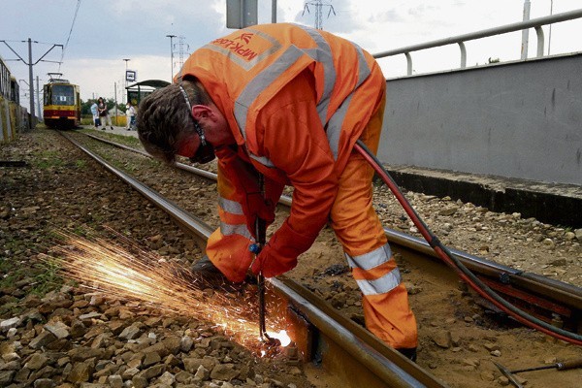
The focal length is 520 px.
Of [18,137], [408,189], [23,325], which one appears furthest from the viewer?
[18,137]

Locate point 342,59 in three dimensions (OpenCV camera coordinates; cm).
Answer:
(25, -65, 253)

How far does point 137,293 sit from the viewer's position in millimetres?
3355

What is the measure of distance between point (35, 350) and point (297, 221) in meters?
1.39

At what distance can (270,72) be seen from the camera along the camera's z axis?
7.32ft

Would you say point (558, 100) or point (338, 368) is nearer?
point (338, 368)

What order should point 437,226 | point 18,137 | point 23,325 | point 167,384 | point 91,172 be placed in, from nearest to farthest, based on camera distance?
point 167,384 < point 23,325 < point 437,226 < point 91,172 < point 18,137

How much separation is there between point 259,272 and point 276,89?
1070mm

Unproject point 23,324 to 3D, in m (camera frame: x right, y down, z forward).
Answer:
(-1.41, 0.69, 2.77)

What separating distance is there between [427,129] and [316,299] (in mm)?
5093

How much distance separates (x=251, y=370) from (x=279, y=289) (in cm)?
58

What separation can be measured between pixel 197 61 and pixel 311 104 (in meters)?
0.58

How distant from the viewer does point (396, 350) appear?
7.25ft

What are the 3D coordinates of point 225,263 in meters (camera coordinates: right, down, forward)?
(-0.41, 0.43, 3.25)

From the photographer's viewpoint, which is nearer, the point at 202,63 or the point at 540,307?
the point at 202,63

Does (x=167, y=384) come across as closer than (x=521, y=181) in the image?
Yes

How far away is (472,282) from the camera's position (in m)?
2.51

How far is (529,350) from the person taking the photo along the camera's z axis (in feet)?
9.05

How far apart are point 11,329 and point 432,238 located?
2.17m

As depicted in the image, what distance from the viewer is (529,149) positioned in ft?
18.5

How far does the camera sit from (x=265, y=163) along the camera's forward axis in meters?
2.42

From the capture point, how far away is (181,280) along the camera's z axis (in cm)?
357

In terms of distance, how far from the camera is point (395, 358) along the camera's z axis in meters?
2.16
